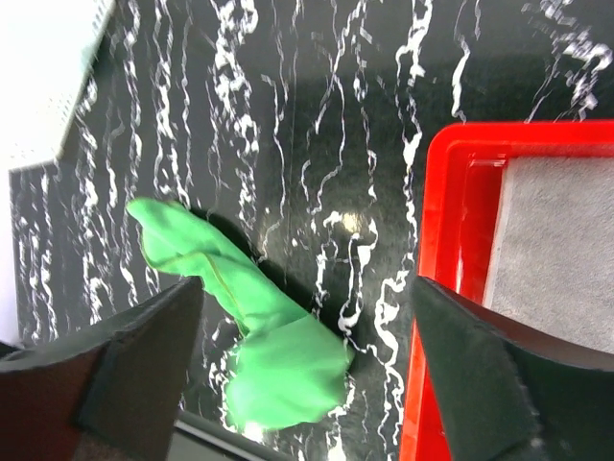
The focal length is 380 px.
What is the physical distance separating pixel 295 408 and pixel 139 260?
31.2 centimetres

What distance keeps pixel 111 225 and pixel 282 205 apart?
299 mm

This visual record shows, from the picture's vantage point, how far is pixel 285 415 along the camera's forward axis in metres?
0.38

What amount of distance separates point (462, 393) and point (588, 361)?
0.04 metres

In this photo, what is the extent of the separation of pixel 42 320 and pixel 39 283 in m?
0.07

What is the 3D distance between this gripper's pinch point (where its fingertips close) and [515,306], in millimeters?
224

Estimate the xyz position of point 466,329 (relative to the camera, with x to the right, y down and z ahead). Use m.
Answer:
(0.041, 0.025, 0.098)

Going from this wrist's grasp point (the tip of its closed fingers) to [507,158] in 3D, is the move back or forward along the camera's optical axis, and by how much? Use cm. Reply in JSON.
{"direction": "forward", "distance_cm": 13.9}

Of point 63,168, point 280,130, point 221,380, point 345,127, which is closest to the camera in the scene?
point 345,127

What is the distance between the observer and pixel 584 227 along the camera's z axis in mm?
267

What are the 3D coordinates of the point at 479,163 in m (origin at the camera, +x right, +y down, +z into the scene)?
(0.141, -0.059, 0.314)

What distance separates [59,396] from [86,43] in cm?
59.8

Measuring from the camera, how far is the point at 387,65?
347 mm

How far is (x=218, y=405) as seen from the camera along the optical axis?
49.1 cm

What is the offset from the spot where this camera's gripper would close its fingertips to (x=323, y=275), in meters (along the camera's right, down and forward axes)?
(0.015, 0.023, 0.250)

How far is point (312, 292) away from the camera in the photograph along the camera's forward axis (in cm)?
40.8

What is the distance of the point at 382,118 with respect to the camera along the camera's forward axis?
0.35 m

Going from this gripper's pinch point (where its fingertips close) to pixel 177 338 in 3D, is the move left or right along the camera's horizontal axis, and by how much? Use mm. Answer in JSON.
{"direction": "left", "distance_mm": 41}

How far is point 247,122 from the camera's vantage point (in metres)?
0.42

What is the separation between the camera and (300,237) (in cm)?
40.7

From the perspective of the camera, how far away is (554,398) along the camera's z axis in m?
0.06

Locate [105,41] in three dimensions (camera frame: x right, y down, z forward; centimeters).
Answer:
(-28.9, -27.0, 52.1)

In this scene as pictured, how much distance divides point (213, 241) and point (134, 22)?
0.32 meters

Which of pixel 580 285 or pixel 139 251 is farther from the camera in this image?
pixel 139 251

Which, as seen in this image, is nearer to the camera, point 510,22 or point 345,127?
point 510,22

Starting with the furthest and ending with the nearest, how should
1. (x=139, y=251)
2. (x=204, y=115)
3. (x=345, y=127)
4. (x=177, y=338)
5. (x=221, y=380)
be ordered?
(x=139, y=251)
(x=221, y=380)
(x=204, y=115)
(x=345, y=127)
(x=177, y=338)

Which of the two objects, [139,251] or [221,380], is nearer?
[221,380]
